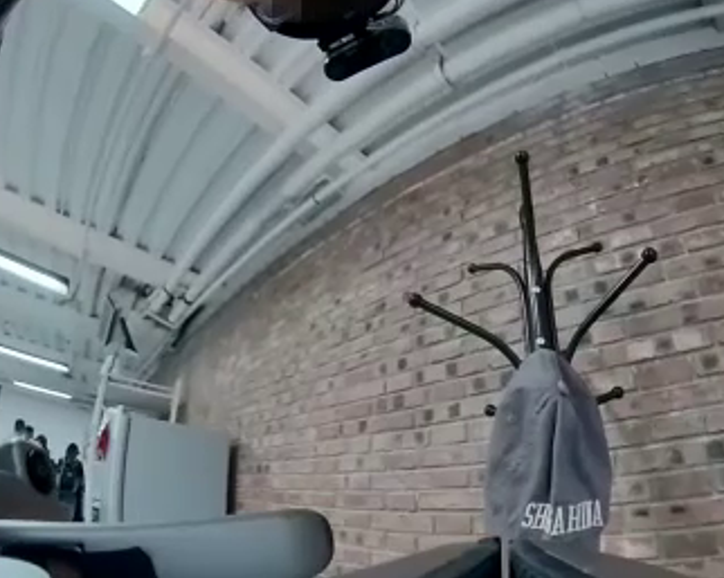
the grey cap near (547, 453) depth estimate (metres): 0.2
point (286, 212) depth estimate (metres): 1.9
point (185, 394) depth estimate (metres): 2.8
